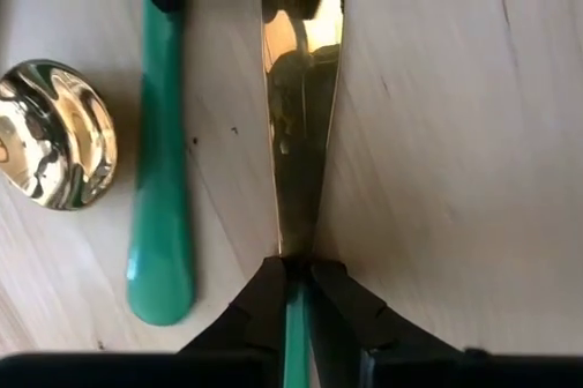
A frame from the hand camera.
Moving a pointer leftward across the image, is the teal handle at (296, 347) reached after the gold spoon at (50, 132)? no
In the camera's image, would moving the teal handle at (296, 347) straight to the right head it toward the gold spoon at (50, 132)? no
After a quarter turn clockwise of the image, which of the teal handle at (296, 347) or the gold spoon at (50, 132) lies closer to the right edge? the gold spoon
